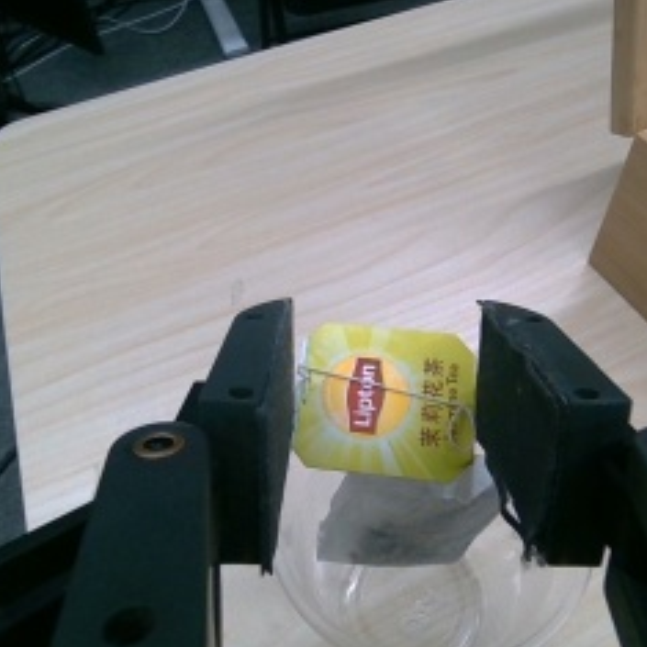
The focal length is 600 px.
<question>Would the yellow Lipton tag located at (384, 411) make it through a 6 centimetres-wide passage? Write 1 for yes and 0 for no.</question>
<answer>1</answer>
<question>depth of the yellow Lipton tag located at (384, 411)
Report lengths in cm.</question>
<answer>10.7 centimetres</answer>
